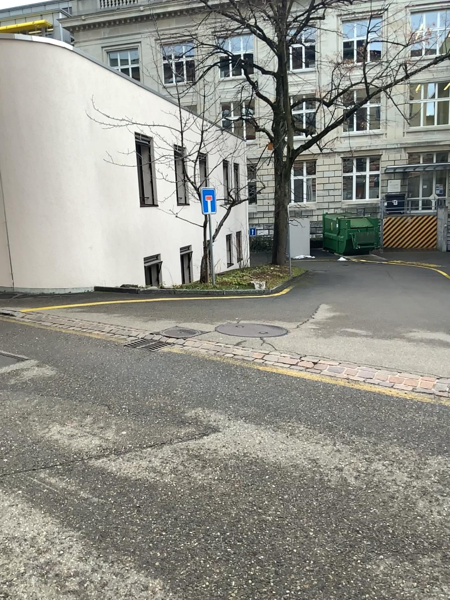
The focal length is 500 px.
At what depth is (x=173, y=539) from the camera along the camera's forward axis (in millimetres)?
2363

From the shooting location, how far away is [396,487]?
2801 mm

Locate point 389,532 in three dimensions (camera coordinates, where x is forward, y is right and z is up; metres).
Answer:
(2.42, 0.80, -1.16)

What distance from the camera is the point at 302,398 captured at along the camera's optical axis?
411cm

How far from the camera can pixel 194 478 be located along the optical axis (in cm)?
289

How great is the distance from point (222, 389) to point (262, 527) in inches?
75.2

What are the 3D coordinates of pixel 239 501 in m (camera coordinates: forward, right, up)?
(2.66, 0.08, -1.11)

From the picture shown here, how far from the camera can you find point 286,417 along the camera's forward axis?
3.74 meters

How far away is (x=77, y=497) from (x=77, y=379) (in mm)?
1880

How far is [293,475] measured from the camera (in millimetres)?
2926

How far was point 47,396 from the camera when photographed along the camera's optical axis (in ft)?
13.4

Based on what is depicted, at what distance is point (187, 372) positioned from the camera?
475 cm

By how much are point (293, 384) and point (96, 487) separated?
2130 mm

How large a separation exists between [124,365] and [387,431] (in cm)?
257

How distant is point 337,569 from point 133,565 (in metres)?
0.90

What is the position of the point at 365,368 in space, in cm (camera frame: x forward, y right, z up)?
(483, 137, -72)

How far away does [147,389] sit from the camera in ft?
14.1
